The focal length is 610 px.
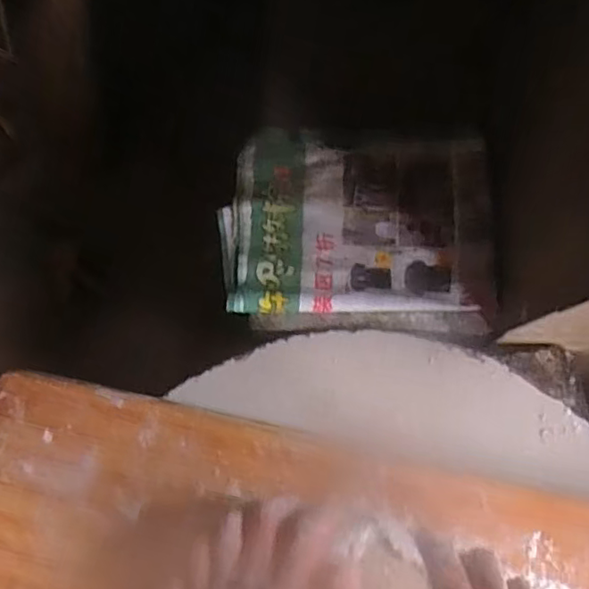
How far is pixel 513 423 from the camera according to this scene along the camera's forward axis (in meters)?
0.473

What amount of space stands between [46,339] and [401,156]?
78.8 centimetres

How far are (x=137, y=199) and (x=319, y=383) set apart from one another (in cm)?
71.7

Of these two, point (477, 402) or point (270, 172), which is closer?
point (477, 402)

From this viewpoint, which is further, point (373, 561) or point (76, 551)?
point (76, 551)

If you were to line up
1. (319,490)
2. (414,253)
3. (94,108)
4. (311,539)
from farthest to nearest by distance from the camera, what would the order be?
(94,108)
(414,253)
(319,490)
(311,539)

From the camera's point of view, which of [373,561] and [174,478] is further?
[174,478]

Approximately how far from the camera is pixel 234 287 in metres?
0.503

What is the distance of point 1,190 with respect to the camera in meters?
1.085

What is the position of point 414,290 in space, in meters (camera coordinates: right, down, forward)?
(0.098, -0.003, 0.495)

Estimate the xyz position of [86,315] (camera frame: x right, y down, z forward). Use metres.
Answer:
(-0.377, 0.038, 1.095)

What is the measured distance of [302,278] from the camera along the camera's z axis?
1.625ft

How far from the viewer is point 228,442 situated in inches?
18.08

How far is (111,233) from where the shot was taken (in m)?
1.087

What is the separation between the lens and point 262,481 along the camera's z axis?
45.1 cm

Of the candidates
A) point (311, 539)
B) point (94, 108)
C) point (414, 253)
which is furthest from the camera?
point (94, 108)

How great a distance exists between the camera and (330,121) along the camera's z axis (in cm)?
53.3

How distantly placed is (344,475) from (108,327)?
76.0 cm

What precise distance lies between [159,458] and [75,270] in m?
0.696

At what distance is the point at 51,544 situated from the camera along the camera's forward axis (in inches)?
18.12

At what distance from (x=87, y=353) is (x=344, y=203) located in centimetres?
74.2

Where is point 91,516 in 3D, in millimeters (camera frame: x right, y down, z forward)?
(-154, 169, 460)

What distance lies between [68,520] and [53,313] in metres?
0.681
